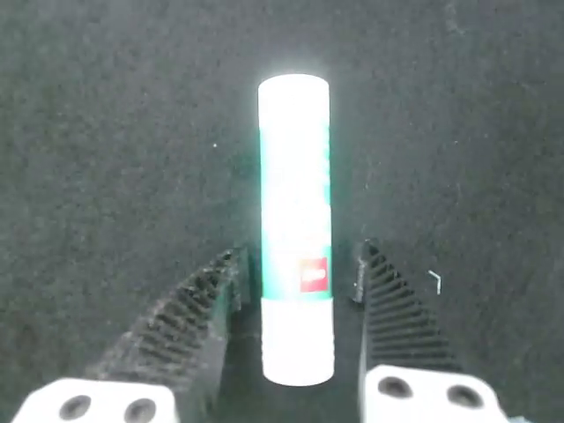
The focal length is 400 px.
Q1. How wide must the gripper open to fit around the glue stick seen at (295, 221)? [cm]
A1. 2.1 cm

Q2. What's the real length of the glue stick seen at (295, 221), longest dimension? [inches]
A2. 3.4 in

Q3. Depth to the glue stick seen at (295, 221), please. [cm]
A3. 11.3 cm

